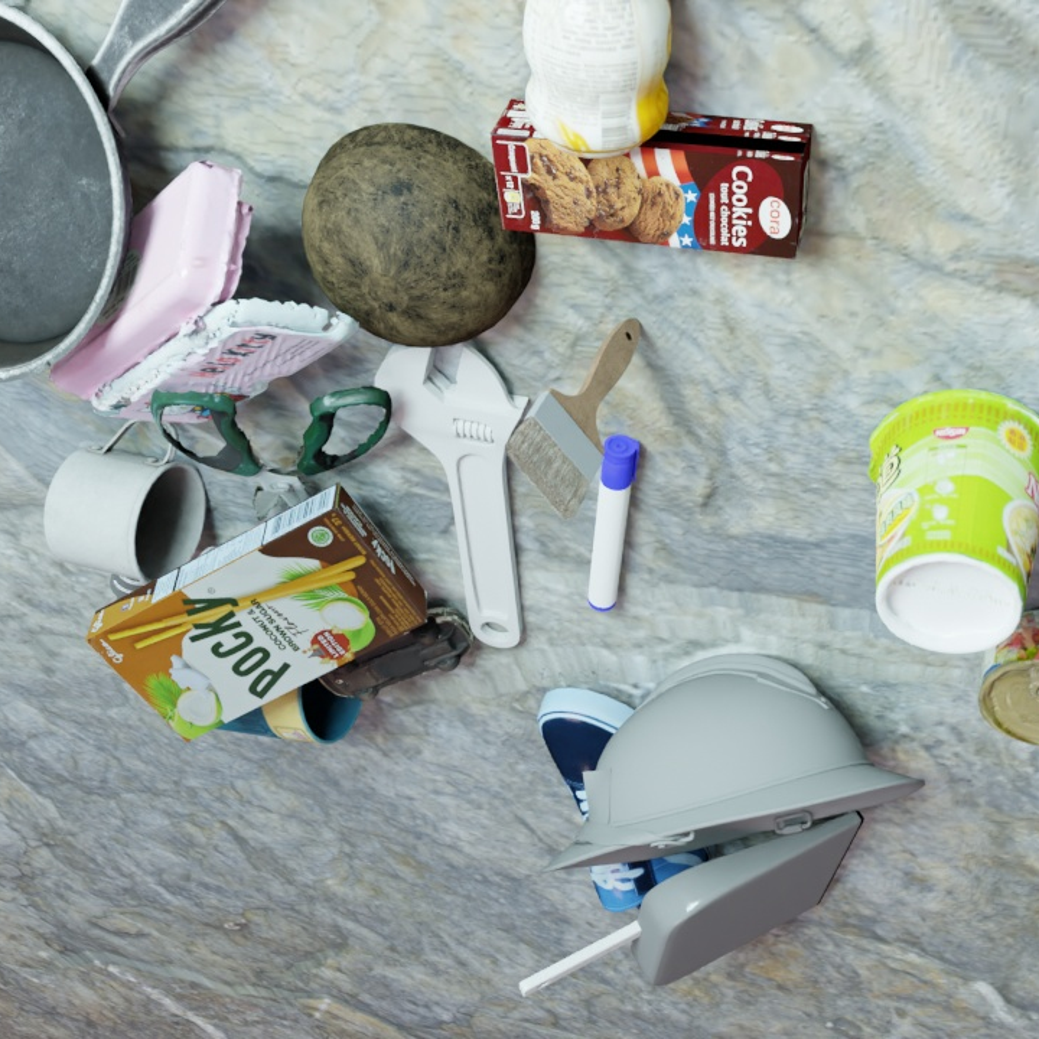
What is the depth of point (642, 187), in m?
0.596
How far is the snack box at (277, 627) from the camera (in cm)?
84.5
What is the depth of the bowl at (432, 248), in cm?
66.7
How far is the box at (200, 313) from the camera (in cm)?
71.1
